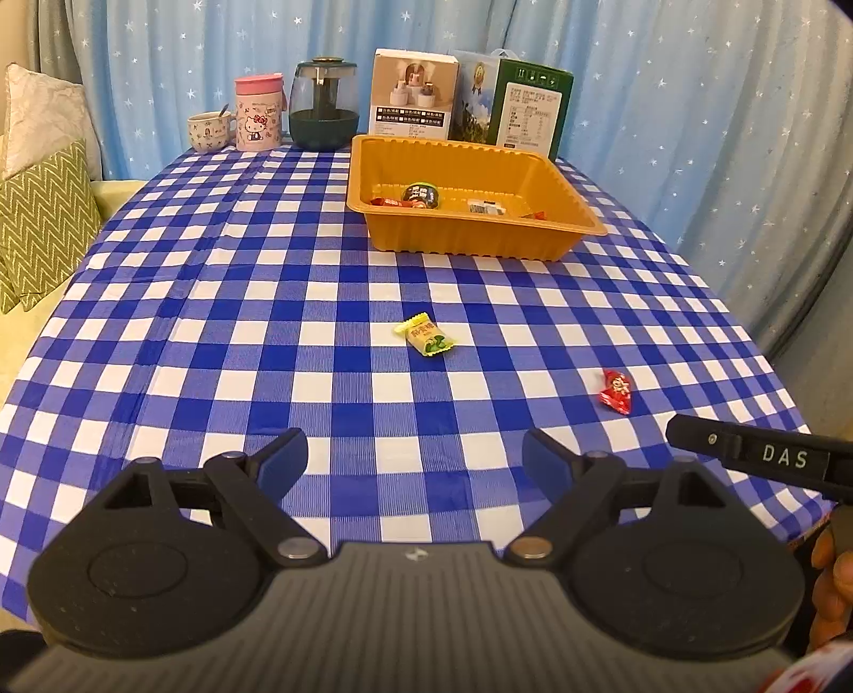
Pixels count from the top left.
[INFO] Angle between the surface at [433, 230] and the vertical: 20 deg
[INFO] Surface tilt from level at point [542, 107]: 88 deg
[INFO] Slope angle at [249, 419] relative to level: 0 deg
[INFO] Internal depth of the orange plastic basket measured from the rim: 6.4 centimetres
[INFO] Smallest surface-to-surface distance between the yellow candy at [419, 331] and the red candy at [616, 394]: 12.4 centimetres
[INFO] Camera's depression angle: 45 deg
